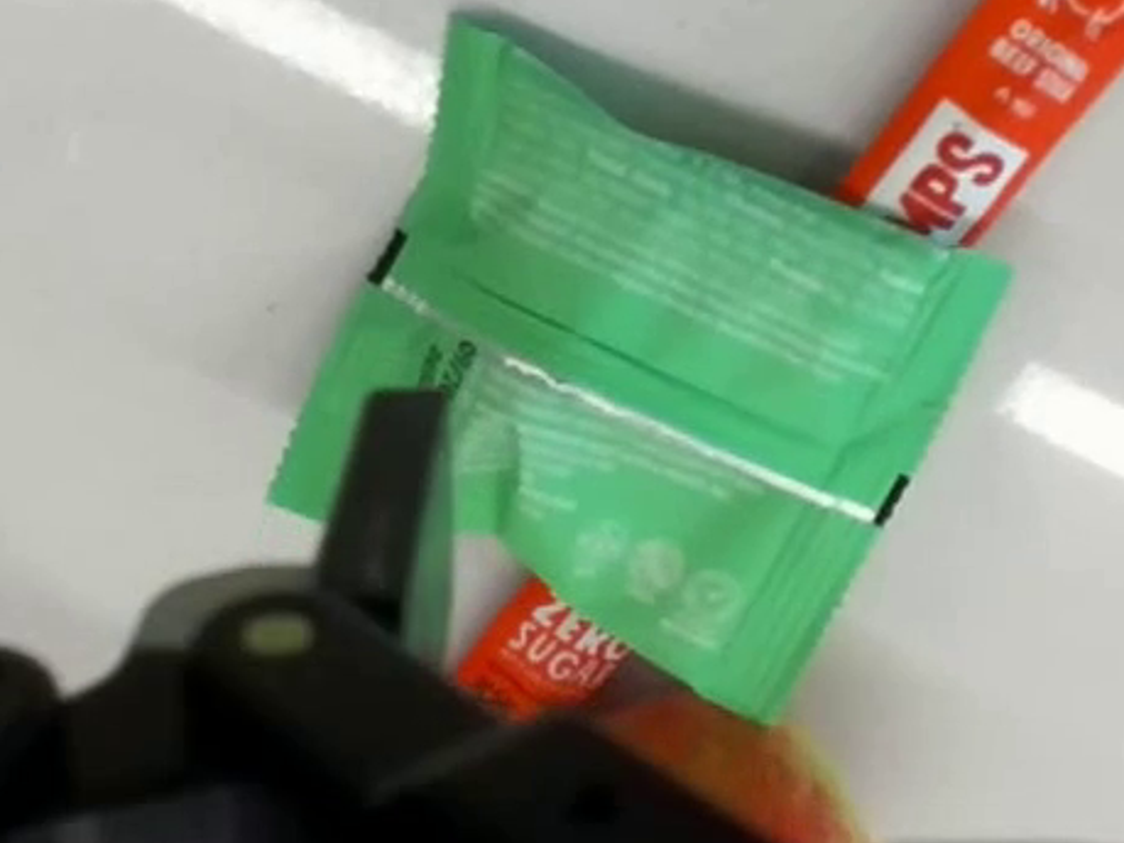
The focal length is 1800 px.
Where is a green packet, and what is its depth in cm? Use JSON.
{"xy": [689, 332], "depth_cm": 28.7}
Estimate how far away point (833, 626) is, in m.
0.341
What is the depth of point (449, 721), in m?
0.104
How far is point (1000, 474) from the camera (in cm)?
32.8
